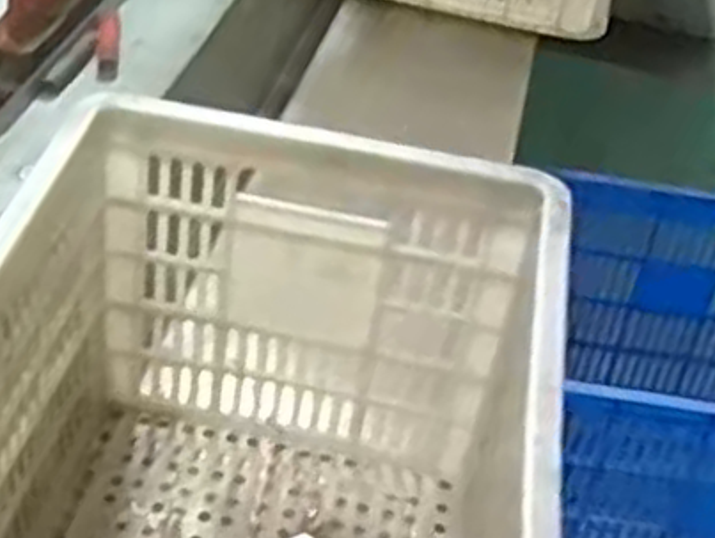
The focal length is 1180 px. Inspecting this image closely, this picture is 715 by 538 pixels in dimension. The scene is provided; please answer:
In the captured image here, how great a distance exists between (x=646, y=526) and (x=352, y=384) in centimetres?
88.5

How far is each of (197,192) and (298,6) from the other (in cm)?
70.4

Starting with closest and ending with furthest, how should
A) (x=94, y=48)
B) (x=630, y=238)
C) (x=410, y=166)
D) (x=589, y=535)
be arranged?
1. (x=410, y=166)
2. (x=94, y=48)
3. (x=589, y=535)
4. (x=630, y=238)

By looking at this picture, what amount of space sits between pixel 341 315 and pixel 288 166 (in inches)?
4.80

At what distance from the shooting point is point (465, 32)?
1.529m

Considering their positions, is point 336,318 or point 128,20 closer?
point 336,318

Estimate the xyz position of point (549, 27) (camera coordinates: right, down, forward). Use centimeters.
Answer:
(24.8, -31.3, 151.6)

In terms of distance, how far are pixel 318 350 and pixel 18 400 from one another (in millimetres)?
221

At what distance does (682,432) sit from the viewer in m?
1.516

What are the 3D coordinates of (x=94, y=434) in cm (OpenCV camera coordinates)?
(-18.8, 11.8, 84.5)

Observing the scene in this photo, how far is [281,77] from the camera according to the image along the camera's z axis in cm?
135.8

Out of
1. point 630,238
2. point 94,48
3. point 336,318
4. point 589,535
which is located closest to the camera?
point 336,318

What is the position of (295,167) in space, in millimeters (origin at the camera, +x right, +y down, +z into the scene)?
(-39, -64, 737)

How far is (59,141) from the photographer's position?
2.241 ft

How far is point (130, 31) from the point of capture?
0.981m

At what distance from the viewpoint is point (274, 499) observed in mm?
824

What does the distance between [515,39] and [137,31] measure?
0.680 m

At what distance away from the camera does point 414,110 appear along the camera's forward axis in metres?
1.345

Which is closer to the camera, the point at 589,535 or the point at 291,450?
the point at 291,450

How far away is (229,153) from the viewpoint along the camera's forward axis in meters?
0.740

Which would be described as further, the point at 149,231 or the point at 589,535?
the point at 589,535

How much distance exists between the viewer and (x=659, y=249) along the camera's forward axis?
187.9 cm

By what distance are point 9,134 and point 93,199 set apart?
16.4 cm
